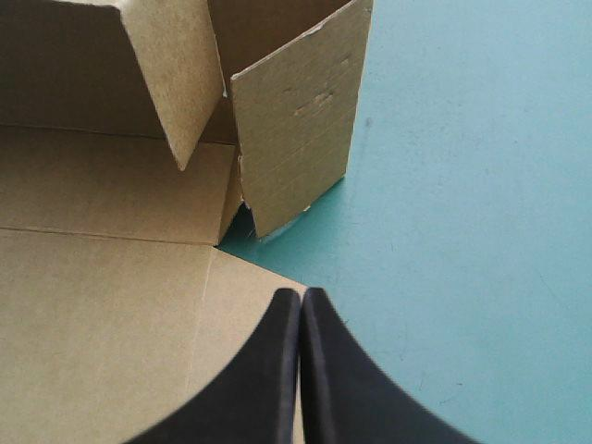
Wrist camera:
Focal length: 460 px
Depth estimate for the spot at pixel (420, 123), please.
16.7 inches

Camera distance of the spot at pixel (292, 127)?
10.5 inches

In terms of distance from the camera, by what margin does the spot at pixel (448, 79) exceed the spot at pixel (268, 36)?
6.3 inches

Let me check the distance from the spot at pixel (448, 79) to the spot at pixel (517, 416).
11.7 inches

Looking at this photo, what's the depth of the spot at pixel (517, 416)?
12.4 inches

Tell me the distance from the viewpoint to the spot at pixel (552, 312).
13.7 inches

So how far away from us is the spot at pixel (74, 312) in this picture?
13.4 inches

I'm wondering how far the spot at pixel (292, 127) is from the spot at pixel (420, 123).
7.8 inches

